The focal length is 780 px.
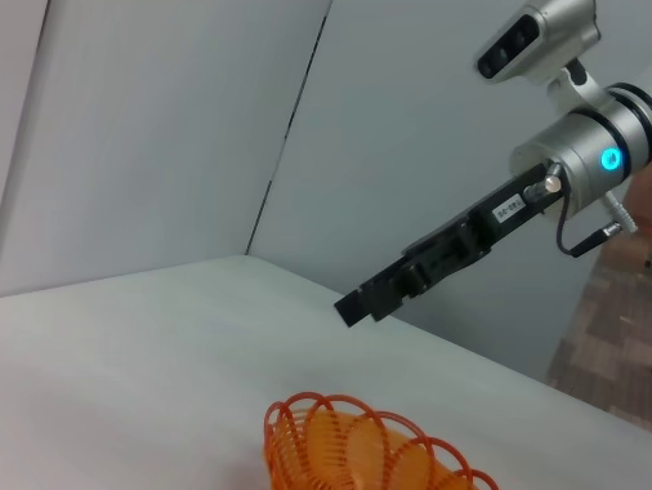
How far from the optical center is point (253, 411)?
554 mm

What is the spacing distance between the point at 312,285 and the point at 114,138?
0.359 m

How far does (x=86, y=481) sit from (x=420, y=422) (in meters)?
0.305

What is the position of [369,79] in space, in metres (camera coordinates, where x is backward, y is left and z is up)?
(-0.927, -0.051, 0.196)

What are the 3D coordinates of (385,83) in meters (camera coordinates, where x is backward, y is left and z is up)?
(-0.921, -0.070, 0.190)

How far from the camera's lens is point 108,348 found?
1.889ft

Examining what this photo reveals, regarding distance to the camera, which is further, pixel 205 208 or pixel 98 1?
pixel 205 208

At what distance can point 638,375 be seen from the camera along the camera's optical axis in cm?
350.3

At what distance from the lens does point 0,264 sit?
585 mm

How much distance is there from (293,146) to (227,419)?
1.632ft

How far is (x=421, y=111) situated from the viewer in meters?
0.915

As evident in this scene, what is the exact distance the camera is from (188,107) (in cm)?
72.7

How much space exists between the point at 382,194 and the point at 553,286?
223 mm

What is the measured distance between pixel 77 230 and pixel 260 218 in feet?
1.184

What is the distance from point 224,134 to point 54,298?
0.870ft

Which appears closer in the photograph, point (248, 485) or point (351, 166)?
point (248, 485)

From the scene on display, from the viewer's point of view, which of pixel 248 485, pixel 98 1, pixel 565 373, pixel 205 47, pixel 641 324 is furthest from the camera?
pixel 641 324

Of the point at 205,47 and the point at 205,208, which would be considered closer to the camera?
the point at 205,47

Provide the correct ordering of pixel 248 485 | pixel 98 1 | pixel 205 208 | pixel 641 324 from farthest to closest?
1. pixel 641 324
2. pixel 205 208
3. pixel 98 1
4. pixel 248 485

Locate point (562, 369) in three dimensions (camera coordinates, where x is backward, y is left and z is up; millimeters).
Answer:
(-3196, -938, -495)

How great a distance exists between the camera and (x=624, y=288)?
5.351m

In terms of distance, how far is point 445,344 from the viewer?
0.880m

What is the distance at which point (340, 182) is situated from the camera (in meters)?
0.957
